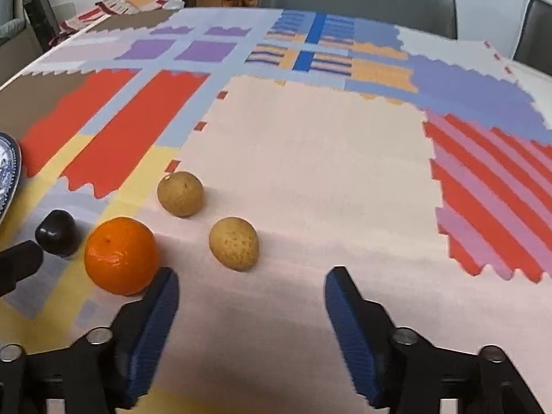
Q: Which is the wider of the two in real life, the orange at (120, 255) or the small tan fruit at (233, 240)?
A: the orange
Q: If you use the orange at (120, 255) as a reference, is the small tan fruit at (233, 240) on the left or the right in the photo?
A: right
